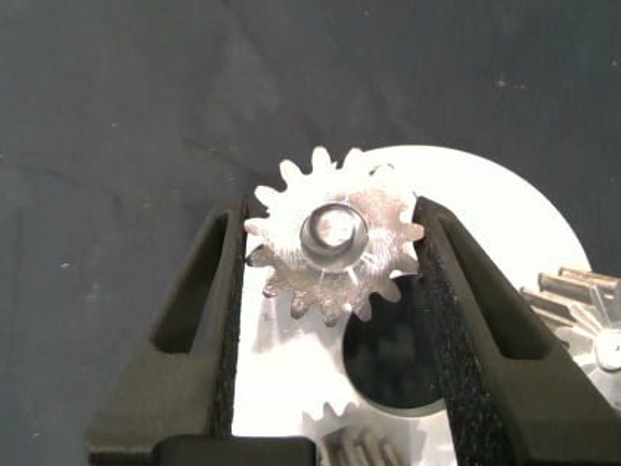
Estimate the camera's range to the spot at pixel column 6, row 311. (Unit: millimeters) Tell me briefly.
Estimated at 159 mm.

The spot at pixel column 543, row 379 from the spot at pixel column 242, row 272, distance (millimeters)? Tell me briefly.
approx 61 mm

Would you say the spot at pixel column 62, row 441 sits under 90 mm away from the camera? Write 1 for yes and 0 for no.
0

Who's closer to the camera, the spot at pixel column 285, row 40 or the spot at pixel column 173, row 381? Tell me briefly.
The spot at pixel column 173, row 381 is the nearer one.

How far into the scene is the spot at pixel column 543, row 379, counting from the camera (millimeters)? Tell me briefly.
Depth: 75 mm.

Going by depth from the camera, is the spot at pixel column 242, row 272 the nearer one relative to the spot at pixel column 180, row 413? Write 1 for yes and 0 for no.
0

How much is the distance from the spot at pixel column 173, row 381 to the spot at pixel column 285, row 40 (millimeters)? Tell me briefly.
Roughly 131 mm.

